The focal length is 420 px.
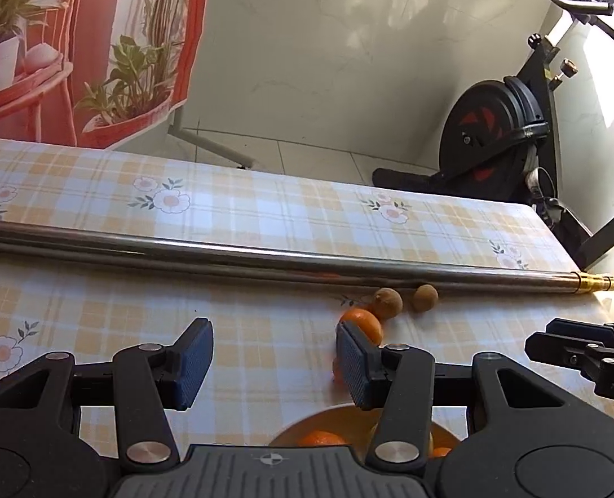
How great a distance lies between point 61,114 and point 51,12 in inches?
8.71

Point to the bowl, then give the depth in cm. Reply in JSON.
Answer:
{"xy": [326, 417], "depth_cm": 26.9}

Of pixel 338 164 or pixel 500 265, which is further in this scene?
pixel 338 164

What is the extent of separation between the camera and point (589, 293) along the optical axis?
525mm

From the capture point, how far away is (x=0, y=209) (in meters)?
0.33

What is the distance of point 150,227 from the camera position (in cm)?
38.0

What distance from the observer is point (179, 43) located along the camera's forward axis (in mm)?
973

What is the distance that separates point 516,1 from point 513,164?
736 mm

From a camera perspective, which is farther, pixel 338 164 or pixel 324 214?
pixel 338 164

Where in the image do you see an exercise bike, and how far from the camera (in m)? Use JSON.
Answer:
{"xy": [506, 129], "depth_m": 1.170}

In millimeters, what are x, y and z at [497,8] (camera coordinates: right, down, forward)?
(743, -893, 1295)

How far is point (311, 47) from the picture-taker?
129.7 centimetres

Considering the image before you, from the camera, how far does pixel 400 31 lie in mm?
1311

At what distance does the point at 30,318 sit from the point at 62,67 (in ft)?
1.95

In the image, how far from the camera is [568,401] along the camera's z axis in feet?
0.23

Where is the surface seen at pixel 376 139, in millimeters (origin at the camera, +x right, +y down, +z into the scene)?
(279, -428, 1611)

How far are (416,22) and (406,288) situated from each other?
49.09 inches

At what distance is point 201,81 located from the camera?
128.8 centimetres

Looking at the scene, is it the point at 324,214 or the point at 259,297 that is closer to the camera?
the point at 259,297
